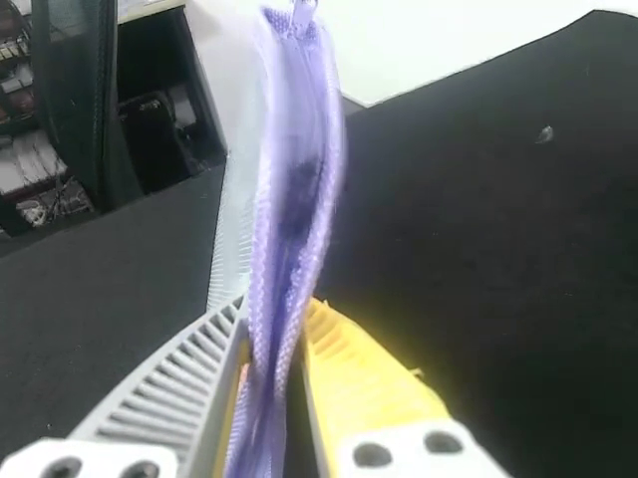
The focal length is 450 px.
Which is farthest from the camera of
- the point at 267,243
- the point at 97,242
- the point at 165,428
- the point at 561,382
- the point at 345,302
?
the point at 97,242

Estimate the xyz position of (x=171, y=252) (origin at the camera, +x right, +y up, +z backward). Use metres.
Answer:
(-0.120, -0.017, -0.401)

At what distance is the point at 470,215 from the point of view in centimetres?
37.3

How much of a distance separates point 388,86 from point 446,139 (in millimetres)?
916

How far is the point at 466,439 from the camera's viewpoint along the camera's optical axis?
0.250ft

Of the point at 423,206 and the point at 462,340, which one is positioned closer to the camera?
the point at 462,340

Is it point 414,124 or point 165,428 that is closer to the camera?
point 165,428

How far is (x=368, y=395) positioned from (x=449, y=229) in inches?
11.56

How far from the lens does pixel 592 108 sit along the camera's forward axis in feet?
1.53

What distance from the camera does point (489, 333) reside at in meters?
0.28

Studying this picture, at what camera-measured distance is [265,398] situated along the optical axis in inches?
4.58

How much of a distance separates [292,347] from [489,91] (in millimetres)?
511

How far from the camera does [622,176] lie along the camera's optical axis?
37.6cm

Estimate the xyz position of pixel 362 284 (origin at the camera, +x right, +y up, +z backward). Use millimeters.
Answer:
(40, -38, -334)

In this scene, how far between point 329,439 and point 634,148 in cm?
44.3

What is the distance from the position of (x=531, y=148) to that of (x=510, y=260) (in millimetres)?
157

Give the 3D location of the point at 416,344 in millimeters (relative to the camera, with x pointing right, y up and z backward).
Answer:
(68, -70, -286)

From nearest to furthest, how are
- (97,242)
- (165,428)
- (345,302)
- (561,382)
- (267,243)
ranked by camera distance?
1. (165,428)
2. (267,243)
3. (561,382)
4. (345,302)
5. (97,242)

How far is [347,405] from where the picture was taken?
0.09 metres

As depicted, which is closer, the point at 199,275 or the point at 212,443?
the point at 212,443

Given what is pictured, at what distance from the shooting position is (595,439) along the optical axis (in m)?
0.23

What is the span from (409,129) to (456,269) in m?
0.22

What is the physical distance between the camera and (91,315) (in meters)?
0.36
